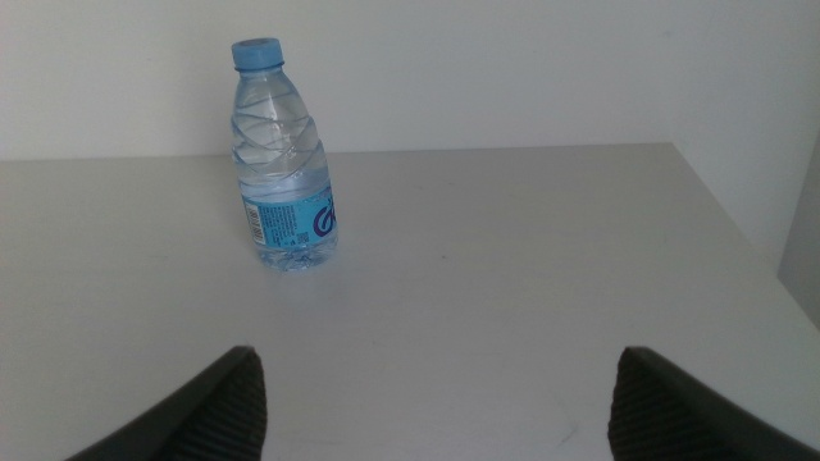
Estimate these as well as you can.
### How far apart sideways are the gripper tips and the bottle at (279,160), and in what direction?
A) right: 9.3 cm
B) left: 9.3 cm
B) left: 9.3 cm

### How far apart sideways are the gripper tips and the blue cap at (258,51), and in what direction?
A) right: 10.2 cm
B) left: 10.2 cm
B) left: 10.2 cm

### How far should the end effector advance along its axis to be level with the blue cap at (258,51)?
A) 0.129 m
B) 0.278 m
B) 0.278 m

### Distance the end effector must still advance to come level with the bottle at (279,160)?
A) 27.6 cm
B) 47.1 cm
A) 27.6 cm

